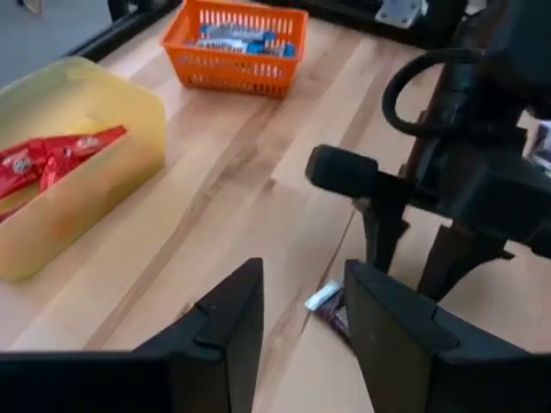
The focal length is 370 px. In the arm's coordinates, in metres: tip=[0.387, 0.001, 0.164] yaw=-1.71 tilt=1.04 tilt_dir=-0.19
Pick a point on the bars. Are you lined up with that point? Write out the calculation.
Bars: pixel (328, 303)
Where the gripper would land if it went straight down: (265, 405)
Offset right in the image ≈ 0.046 m
Offset up in the image ≈ 0.069 m
Image right, in the arm's axes = (cos(yaw), sin(yaw)) = (cos(-1.71), sin(-1.71)) = (-0.139, -0.990)
Image up, in the arm's axes = (-sin(yaw), cos(yaw)) = (0.990, -0.139)
Move = offset right × image right + offset up × image up = 0.046 × (-0.139, -0.990) + 0.069 × (0.990, -0.139) = (0.062, -0.055) m
New position = tip + move = (0.387, 0.001) + (0.062, -0.055) = (0.449, -0.054) m
Length of the move = √(0.062² + (-0.055)²) = 0.083 m
Lined up (within 0.02 m)? 0.083 ≥ 0.02, so no
